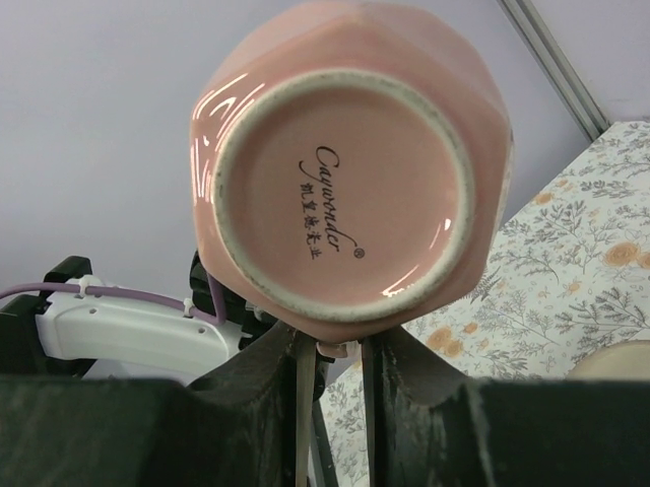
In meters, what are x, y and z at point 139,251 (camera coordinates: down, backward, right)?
(0.013, -0.734, -0.305)

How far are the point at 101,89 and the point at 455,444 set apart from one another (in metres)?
0.760

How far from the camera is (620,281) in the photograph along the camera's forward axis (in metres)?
0.484

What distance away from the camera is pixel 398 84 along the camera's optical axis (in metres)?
0.074

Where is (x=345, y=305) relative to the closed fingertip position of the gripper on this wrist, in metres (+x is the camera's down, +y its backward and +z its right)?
(-0.008, 0.064, -0.001)

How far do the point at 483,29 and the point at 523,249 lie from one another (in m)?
0.370

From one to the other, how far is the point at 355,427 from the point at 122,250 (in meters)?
0.467

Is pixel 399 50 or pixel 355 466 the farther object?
pixel 355 466

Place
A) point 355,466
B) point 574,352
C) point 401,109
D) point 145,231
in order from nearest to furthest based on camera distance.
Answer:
point 401,109 < point 574,352 < point 355,466 < point 145,231

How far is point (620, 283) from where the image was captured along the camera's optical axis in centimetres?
48.2

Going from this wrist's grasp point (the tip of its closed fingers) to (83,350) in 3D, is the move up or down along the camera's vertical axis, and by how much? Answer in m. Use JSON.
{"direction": "down", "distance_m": 0.071}

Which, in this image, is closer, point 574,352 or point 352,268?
point 352,268

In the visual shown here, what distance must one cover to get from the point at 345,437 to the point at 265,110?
25.09 inches

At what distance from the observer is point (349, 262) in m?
0.085

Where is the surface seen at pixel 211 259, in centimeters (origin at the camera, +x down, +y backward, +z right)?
(0.3, -8.7, -2.2)

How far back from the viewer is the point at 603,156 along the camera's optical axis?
2.248 feet

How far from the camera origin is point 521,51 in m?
0.735

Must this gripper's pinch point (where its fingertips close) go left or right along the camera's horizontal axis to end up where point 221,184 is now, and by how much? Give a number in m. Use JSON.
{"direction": "left", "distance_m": 0.023}

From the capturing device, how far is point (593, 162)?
69.1 cm

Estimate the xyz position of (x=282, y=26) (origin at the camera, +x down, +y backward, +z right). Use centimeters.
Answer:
(-4.5, -9.1, -0.9)

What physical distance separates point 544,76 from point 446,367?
32.44 inches

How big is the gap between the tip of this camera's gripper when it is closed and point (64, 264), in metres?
0.353

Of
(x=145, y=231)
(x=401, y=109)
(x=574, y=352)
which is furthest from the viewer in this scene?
(x=145, y=231)

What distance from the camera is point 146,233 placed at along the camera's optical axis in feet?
2.392

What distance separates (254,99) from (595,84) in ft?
2.703

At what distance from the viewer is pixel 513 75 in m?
0.744
